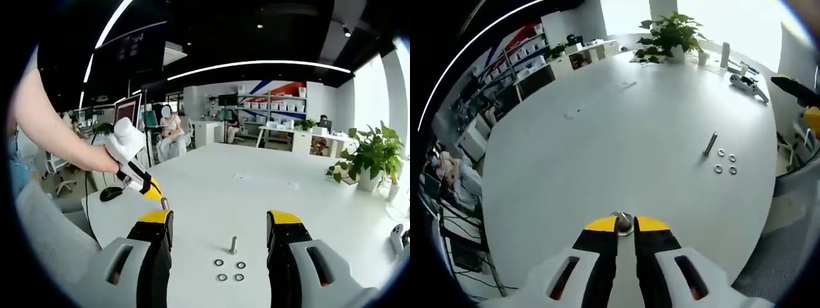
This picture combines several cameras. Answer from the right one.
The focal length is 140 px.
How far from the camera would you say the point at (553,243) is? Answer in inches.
7.1 in.

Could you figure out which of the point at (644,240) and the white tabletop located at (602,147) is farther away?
The white tabletop located at (602,147) is deeper.

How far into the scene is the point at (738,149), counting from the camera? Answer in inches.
9.3 in.

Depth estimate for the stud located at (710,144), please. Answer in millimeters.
I'd say 217 mm.

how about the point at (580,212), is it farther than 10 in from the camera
No.

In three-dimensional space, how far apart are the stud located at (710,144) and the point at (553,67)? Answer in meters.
Somewhere around 3.396 m.

